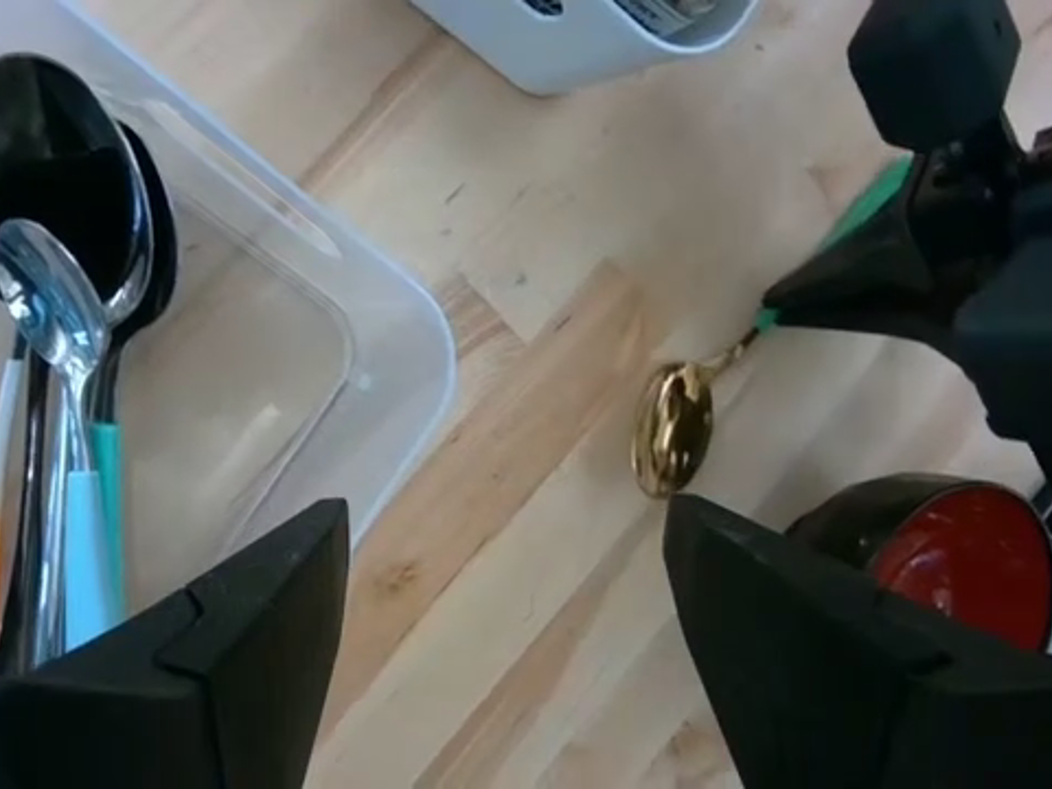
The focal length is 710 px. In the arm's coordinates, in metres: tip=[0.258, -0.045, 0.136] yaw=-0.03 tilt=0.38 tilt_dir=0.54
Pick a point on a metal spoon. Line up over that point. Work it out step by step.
Metal spoon: pixel (42, 283)
Going straight down, the gripper lands at: (342, 396)
Error right in the picture ≈ -0.084 m
Error up in the picture ≈ 0.038 m
Picture right, in the arm's axes = (cos(yaw), sin(yaw)) = (cos(-0.03), sin(-0.03)) = (1.000, -0.030)
Picture up, in the arm's axes = (-sin(yaw), cos(yaw)) = (0.030, 1.000)
Move = error right · picture right + error up · picture up = -0.084 · (1.000, -0.030) + 0.038 · (0.030, 1.000) = (-0.083, 0.041) m
New position = tip + move = (0.258, -0.045) + (-0.083, 0.041) = (0.175, -0.004) m
Length of the move = √((-0.083)² + 0.041²) = 0.093 m
Lined up to begin with (within 0.02 m)? 0.093 ≥ 0.02, so no
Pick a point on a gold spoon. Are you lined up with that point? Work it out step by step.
Gold spoon: pixel (671, 437)
Going straight down, the gripper lands at: (342, 396)
Error right in the picture ≈ 0.136 m
Error up in the picture ≈ -0.023 m
Picture right, in the arm's axes = (cos(yaw), sin(yaw)) = (cos(-0.03), sin(-0.03)) = (1.000, -0.030)
Picture up, in the arm's axes = (-sin(yaw), cos(yaw)) = (0.030, 1.000)
Move = error right · picture right + error up · picture up = 0.136 · (1.000, -0.030) + (-0.023) · (0.030, 1.000) = (0.135, -0.027) m
New position = tip + move = (0.258, -0.045) + (0.135, -0.027) = (0.393, -0.072) m
Length of the move = √(0.135² + (-0.027)²) = 0.138 m
Lined up (within 0.02 m)? 0.138 ≥ 0.02, so no
